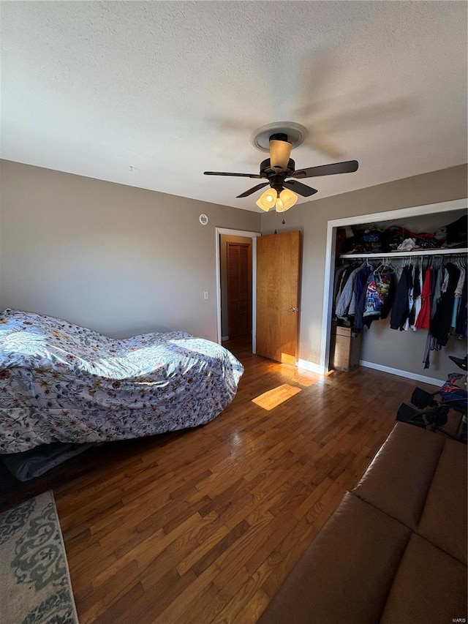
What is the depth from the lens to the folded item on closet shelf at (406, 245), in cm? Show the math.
Edges: (397, 247), (416, 247)
Actual span across the view ≈ 20.2 cm
Span in pixels = 416 - 397 = 19 px
Focal length ≈ 240 px
Distance = focal length × actual span / span in pixels = 240 × 20.2 / 19 = 255.2 cm
